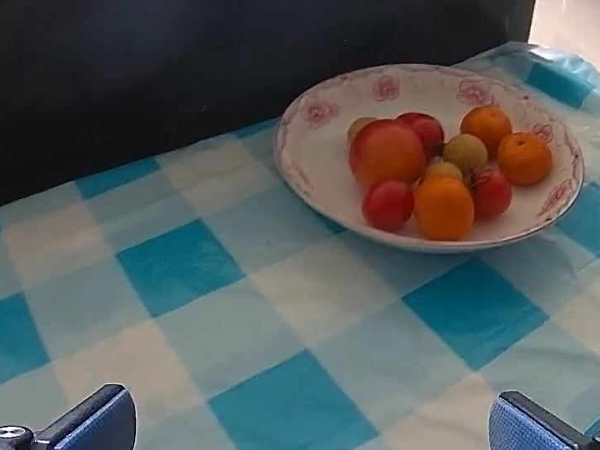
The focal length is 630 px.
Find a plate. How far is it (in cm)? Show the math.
Location: (310, 134)
Edges: (274, 144), (583, 173)
Size in the image = √((583 − 274)² + (173 − 144)²) = 310 px
Actual size ≈ 18.1 cm
Distance = focal length × actual size / size in the image = 630 × 18.1 / 310 = 36.8 cm
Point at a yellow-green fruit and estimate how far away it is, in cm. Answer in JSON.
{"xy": [467, 152], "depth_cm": 35.4}
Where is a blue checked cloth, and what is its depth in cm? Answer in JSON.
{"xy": [315, 378], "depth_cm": 28.1}
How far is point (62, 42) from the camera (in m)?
0.343
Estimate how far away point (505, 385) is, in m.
0.277
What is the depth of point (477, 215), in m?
0.334
